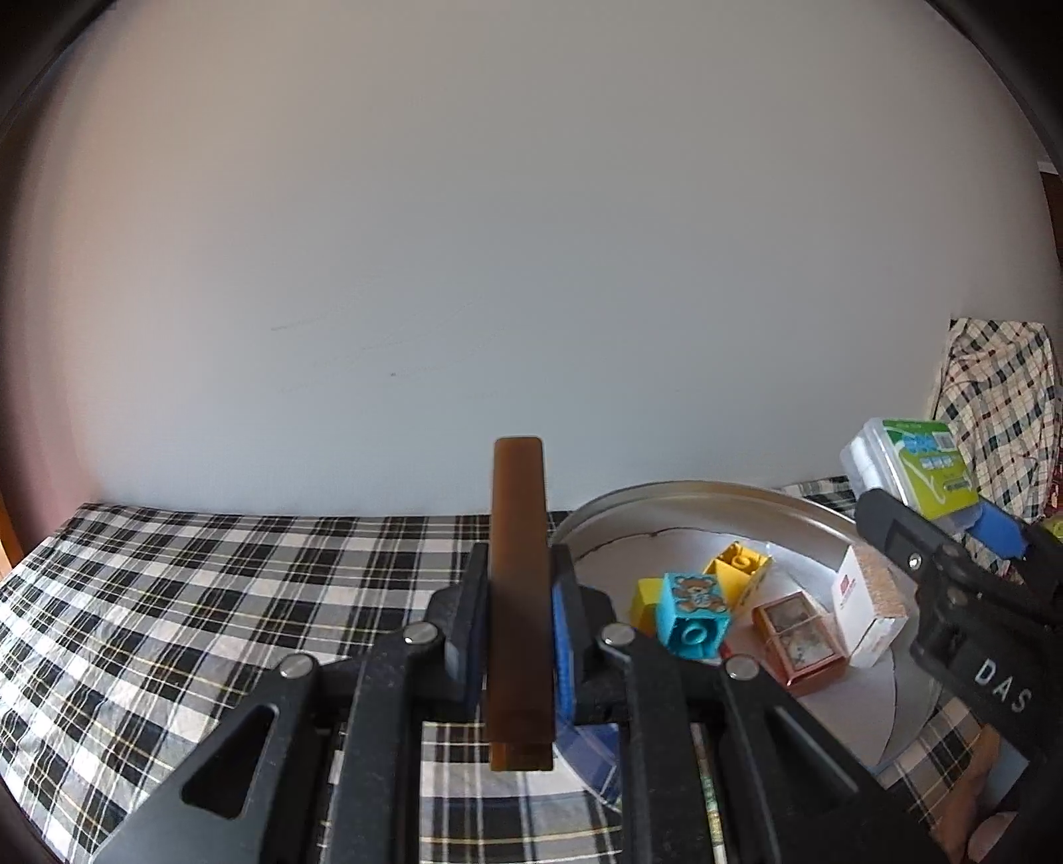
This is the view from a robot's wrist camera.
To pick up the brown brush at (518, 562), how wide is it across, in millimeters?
15 mm.

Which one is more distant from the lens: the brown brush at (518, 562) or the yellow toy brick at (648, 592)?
The yellow toy brick.

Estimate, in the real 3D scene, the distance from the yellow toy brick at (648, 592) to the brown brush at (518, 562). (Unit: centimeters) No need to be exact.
16 cm.

